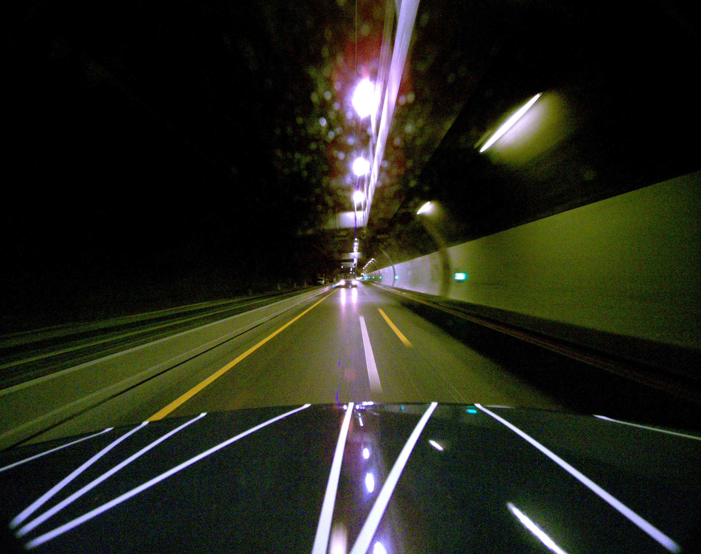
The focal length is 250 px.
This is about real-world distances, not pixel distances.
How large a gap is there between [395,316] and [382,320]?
0.86m

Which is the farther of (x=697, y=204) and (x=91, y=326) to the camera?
(x=91, y=326)

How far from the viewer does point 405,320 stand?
8986mm

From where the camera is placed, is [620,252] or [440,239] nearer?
[620,252]

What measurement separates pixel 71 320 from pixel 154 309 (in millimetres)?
3886

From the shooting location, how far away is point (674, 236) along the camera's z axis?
4.46 metres

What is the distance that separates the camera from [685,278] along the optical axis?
14.3 feet

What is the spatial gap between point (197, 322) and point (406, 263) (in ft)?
68.2

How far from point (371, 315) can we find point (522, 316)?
532 centimetres

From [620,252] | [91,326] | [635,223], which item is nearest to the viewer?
[635,223]

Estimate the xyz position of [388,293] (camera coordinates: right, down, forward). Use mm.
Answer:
(3449, 1278, 23191)

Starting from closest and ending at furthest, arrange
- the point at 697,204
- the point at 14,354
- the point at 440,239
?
the point at 697,204 → the point at 14,354 → the point at 440,239

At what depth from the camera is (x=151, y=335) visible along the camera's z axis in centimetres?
812

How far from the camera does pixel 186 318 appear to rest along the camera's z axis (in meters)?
11.5

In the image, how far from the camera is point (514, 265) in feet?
29.6

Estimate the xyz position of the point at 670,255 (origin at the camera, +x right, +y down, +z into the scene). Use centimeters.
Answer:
(587, -45, 453)

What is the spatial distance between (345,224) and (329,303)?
6391mm

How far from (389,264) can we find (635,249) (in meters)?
33.6

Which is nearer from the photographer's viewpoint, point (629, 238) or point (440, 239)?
point (629, 238)

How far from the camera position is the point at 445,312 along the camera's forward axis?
10441mm

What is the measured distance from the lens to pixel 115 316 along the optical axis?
36.3 feet

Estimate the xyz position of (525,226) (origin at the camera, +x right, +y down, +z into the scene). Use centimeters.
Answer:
(563, -172, 799)

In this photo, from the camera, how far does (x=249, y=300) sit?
20258 millimetres
